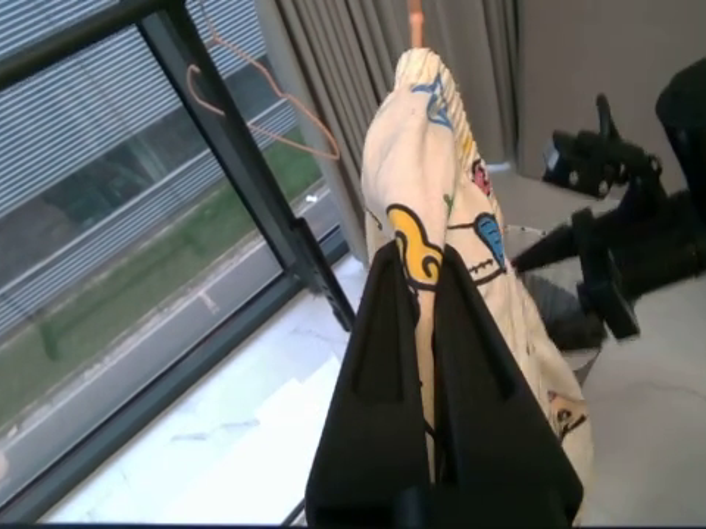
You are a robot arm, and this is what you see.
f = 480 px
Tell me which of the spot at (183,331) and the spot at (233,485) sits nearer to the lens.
The spot at (233,485)
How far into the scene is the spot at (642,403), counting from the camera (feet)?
3.8 feet
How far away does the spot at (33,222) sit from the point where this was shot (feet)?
4.0 feet
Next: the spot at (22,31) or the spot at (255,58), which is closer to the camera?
The spot at (22,31)
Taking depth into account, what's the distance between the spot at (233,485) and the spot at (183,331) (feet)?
1.8 feet
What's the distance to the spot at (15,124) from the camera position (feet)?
3.7 feet
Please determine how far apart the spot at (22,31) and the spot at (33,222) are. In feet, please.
1.4 feet
